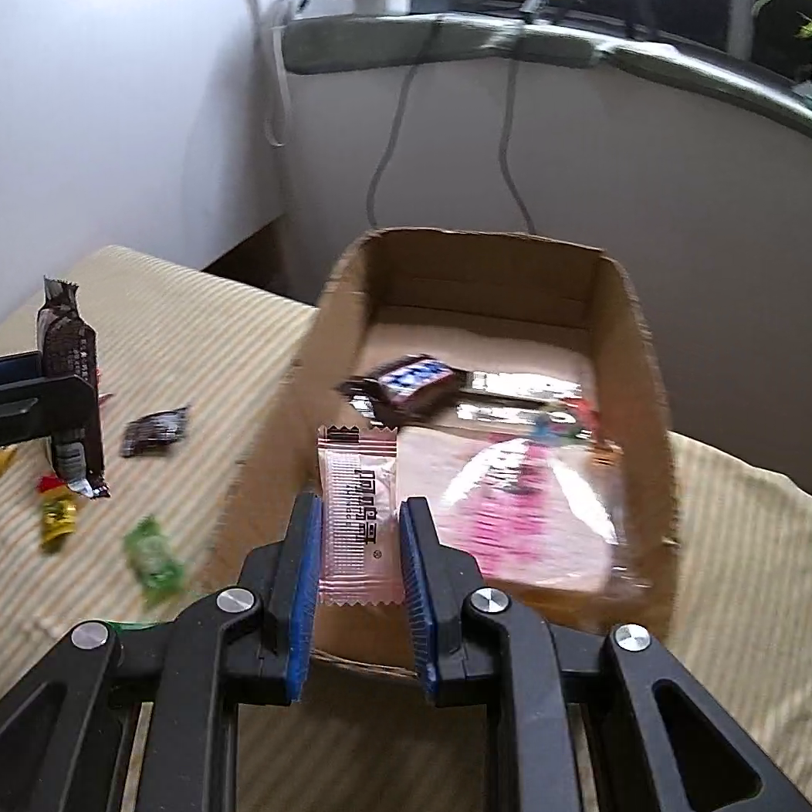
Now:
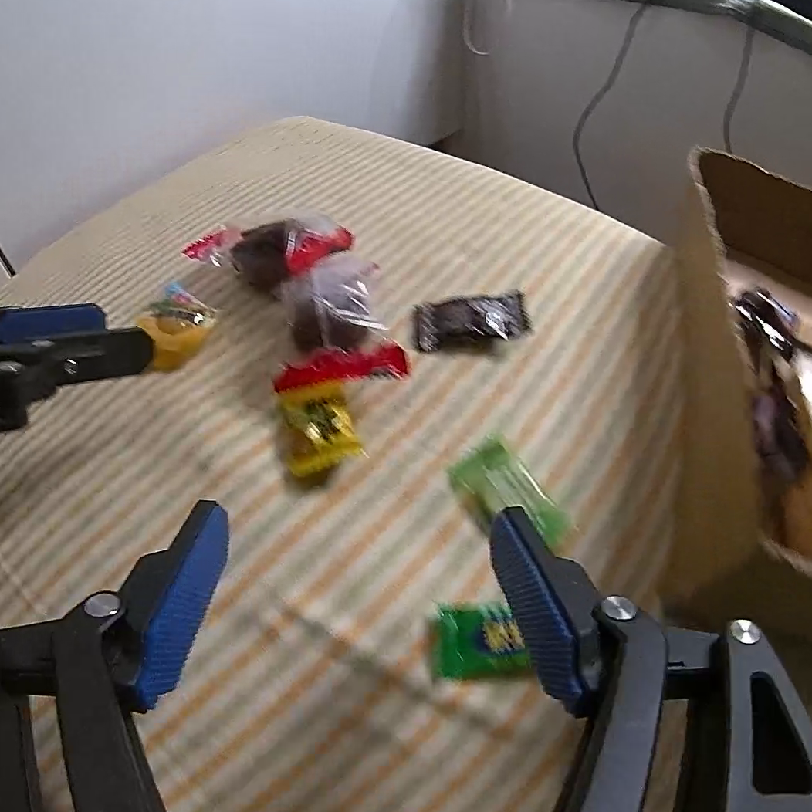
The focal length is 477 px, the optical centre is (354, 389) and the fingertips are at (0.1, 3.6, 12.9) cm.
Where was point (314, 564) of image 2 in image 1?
[48, 597]
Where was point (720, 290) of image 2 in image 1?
[300, 374]
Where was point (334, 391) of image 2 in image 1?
[68, 491]
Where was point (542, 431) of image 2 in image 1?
[184, 511]
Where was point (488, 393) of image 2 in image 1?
[157, 485]
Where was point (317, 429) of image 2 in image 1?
[53, 516]
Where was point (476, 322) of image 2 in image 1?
[153, 433]
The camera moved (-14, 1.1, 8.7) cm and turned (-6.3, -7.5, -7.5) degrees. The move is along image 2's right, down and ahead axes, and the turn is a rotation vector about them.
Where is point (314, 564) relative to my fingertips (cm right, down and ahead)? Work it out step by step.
Same point in image 1: (48, 597)
Lens distortion: too large to triangulate
Estimated depth ≈ 15.2 cm
Right of the camera ≈ -1.3 cm
Down from the camera ≈ 5.9 cm
From the fingertips = (right, down, depth) - fingertips = (-1.3, 5.9, 15.2) - (0.1, 3.6, 12.9) = (-1.4, 2.3, 2.3) cm
Between the fingers? no
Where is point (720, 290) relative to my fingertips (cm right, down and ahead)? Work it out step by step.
Same point in image 1: (300, 374)
Lens distortion: too large to triangulate
Estimated depth ≈ 13.5 cm
Right of the camera ≈ 13.5 cm
Down from the camera ≈ -3.6 cm
From the fingertips = (right, down, depth) - fingertips = (13.5, -3.6, 13.5) - (0.1, 3.6, 12.9) = (13.4, -7.2, 0.6) cm
Between the fingers? no
